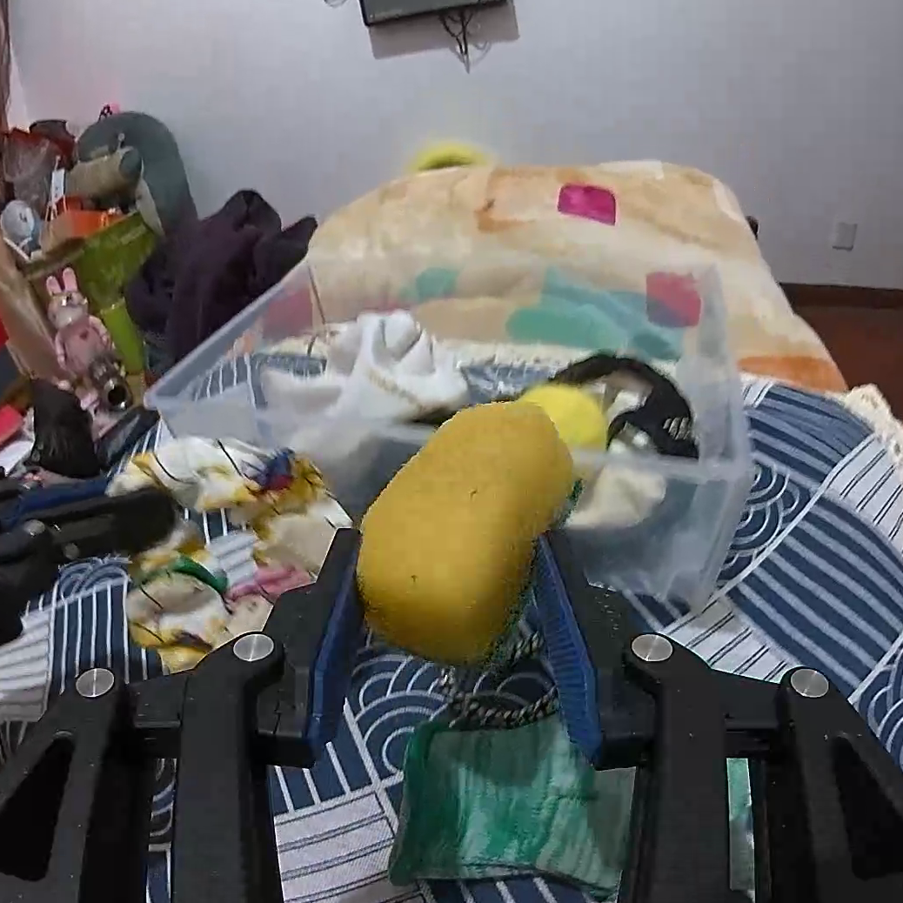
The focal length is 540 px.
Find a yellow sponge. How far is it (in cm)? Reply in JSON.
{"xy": [450, 532], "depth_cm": 10.4}
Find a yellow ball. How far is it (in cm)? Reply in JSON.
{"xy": [580, 418], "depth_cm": 20.7}
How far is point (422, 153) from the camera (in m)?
1.437
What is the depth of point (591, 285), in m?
0.558
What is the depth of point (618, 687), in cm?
7.0
